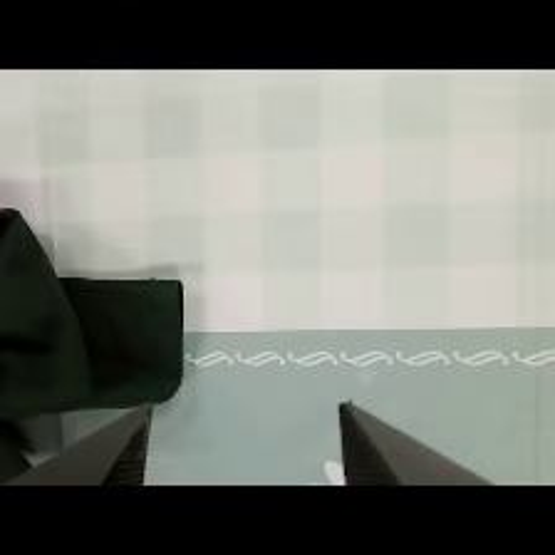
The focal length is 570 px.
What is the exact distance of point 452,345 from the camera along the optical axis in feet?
1.212

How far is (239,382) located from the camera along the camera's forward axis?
396mm

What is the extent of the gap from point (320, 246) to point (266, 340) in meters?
0.074

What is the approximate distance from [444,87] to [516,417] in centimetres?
21.5

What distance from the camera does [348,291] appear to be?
1.240 feet

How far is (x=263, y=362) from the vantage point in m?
0.392

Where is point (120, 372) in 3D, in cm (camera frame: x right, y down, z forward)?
(-8.3, 4.4, 39.0)

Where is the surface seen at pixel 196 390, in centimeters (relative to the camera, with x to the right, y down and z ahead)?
(-3.1, 5.8, 40.2)

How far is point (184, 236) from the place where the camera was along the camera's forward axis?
0.395m

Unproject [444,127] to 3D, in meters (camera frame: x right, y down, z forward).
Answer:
(0.128, -0.115, 0.359)

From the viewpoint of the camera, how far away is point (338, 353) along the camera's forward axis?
38.2cm

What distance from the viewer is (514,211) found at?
1.168 feet

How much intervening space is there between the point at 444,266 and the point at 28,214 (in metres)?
0.293

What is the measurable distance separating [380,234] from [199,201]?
12.4cm

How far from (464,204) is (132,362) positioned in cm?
24.1

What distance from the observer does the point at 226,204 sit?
388 millimetres

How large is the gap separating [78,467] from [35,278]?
25.5 cm

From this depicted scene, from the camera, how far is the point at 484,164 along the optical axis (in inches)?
14.05
